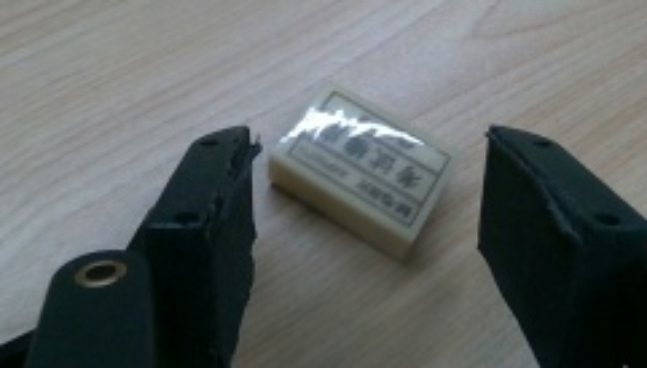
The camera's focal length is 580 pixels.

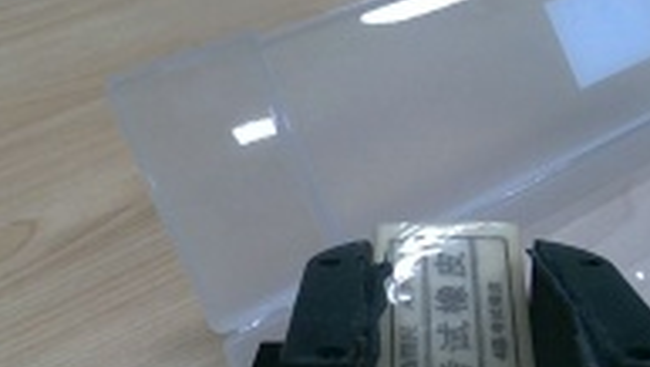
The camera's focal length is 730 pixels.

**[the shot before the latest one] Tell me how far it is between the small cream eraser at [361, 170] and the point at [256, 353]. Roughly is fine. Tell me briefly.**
~4 centimeters

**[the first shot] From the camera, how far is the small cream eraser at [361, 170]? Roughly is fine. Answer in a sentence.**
It's roughly 12 centimeters from the lens.

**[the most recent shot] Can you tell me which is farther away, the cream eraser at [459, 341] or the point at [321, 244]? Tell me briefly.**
Farther: the point at [321, 244]

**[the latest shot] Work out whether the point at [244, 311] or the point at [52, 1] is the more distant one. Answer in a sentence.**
I'd go with the point at [52, 1].

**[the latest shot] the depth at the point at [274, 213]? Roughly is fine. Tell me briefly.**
About 21 centimeters.

